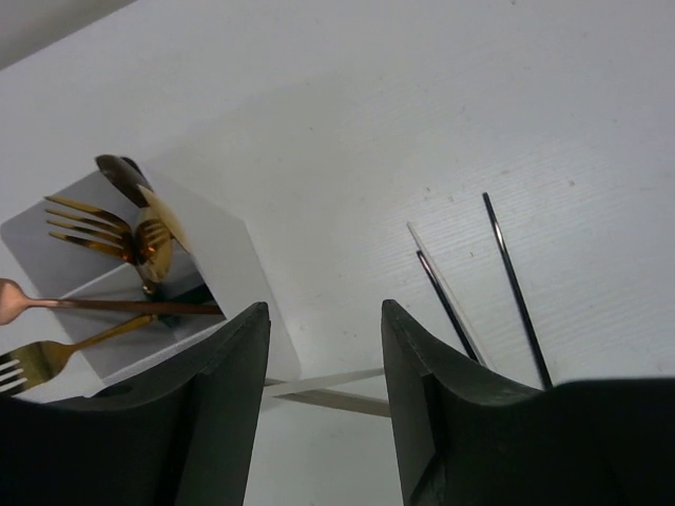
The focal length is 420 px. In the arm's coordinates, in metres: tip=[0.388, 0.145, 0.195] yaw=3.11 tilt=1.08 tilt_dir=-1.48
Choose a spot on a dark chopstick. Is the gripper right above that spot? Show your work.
Dark chopstick: pixel (542, 369)
Going straight down, the gripper lands at: (383, 323)
Error right in the image ≈ 0.108 m
Error up in the image ≈ -0.033 m
Image right, in the arm's axes = (cos(yaw), sin(yaw)) = (cos(3.11), sin(3.11)) = (-1.000, 0.032)
Image up, in the arm's axes = (-sin(yaw), cos(yaw)) = (-0.032, -1.000)
Move = error right * image right + error up * image up = 0.108 * (-1.000, 0.032) + (-0.033) * (-0.032, -1.000) = (-0.107, 0.036) m
Target = tip + move = (0.388, 0.145) + (-0.107, 0.036) = (0.281, 0.181) m
Distance to move = sqrt((-0.107)^2 + 0.036^2) = 0.113 m
Lined up (within 0.02 m)? 0.113 >= 0.02, so no
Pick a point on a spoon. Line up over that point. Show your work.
Spoon: pixel (118, 171)
Going straight down, the gripper lands at: (383, 323)
Error right in the image ≈ -0.108 m
Error up in the image ≈ 0.071 m
Image right, in the arm's axes = (cos(yaw), sin(yaw)) = (cos(3.11), sin(3.11)) = (-1.000, 0.032)
Image up, in the arm's axes = (-sin(yaw), cos(yaw)) = (-0.032, -1.000)
Move = error right * image right + error up * image up = -0.108 * (-1.000, 0.032) + 0.071 * (-0.032, -1.000) = (0.106, -0.074) m
Target = tip + move = (0.388, 0.145) + (0.106, -0.074) = (0.494, 0.071) m
Distance to move = sqrt(0.106^2 + (-0.074)^2) = 0.129 m
Lined up to begin with (within 0.02 m)? 0.129 >= 0.02, so no
